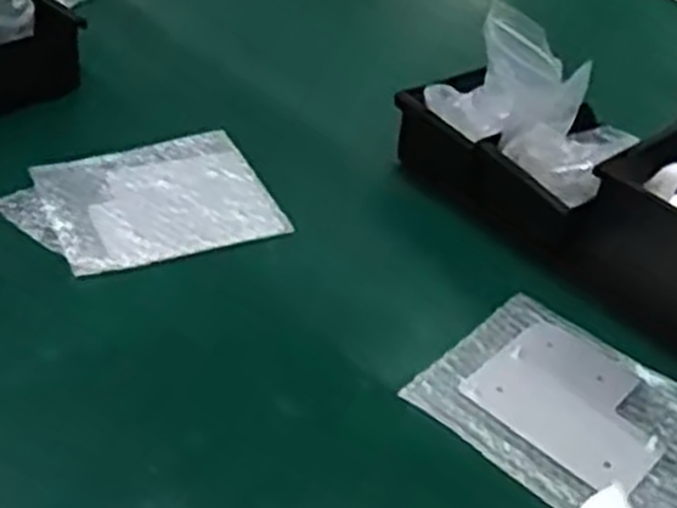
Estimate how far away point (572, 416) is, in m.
0.660
